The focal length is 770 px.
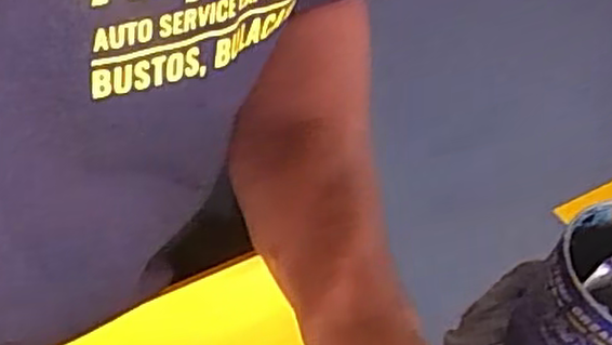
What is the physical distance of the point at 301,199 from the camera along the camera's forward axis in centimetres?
34.7

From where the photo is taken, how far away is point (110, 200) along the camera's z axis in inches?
11.38

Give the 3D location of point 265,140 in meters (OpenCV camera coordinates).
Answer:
(-0.020, -0.015, 0.379)

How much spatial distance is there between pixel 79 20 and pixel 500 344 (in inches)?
14.75

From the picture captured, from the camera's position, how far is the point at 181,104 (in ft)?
0.926

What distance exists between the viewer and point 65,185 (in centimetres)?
27.0

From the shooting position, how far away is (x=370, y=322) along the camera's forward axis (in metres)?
0.290

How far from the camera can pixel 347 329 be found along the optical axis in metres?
0.291

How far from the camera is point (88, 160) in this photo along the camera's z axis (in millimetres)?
273

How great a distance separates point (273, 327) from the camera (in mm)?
425

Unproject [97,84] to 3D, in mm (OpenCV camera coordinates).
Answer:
(-69, -29, 254)

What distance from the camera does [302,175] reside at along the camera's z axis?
0.357 metres

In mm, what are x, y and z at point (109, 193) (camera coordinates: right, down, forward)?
(-74, 8, 287)

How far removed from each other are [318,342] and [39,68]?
14.4cm
